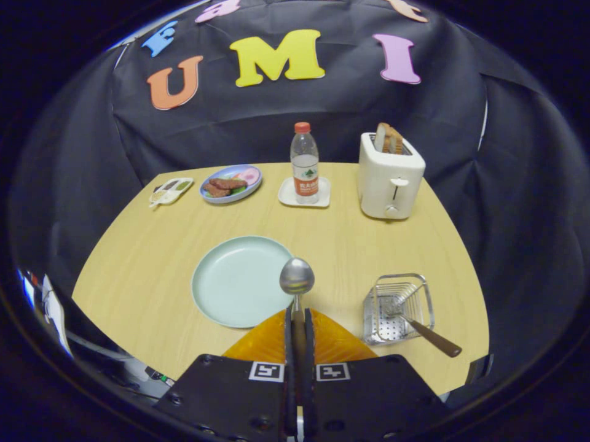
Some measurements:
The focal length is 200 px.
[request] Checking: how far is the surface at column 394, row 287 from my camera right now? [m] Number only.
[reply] 0.260
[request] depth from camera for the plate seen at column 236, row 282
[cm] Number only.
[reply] 34.7
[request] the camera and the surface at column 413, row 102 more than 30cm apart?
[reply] yes
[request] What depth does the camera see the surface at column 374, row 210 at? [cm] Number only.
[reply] 42.7
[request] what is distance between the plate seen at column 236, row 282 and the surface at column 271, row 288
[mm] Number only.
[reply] 70
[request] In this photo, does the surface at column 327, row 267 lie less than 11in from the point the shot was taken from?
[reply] no
